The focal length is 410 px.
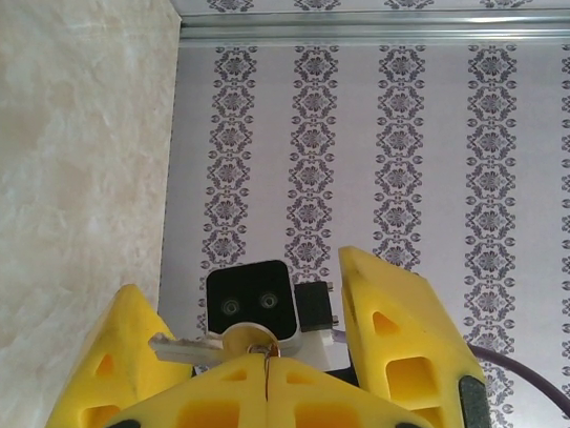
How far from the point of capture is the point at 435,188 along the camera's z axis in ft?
2.103

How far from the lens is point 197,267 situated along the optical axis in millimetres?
650

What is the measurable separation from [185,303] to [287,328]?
0.489 meters

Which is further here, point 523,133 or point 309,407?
point 523,133

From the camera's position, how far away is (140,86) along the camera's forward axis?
48.8 centimetres

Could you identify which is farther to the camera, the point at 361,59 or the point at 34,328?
the point at 361,59

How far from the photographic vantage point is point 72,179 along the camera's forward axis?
35.7cm

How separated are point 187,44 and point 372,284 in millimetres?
693

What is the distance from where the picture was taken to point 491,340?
24.02 inches

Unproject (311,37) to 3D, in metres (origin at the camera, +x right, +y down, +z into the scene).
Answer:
(0.042, -0.284, 0.674)

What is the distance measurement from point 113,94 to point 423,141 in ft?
1.484

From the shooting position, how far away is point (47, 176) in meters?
0.324

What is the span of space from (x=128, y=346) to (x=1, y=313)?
0.244 metres

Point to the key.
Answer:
(186, 347)

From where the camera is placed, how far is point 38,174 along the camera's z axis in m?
0.312

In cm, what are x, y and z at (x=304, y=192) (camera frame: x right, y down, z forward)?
(3.1, -3.3, 65.6)

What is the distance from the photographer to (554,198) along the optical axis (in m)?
0.628

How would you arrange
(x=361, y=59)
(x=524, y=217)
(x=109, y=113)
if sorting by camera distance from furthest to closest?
1. (x=361, y=59)
2. (x=524, y=217)
3. (x=109, y=113)
